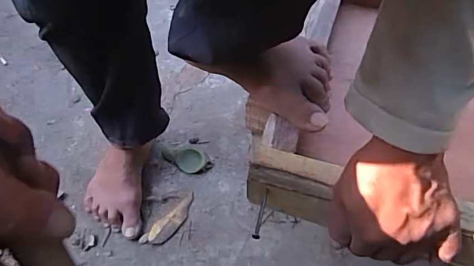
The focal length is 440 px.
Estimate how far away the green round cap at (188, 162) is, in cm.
87.4
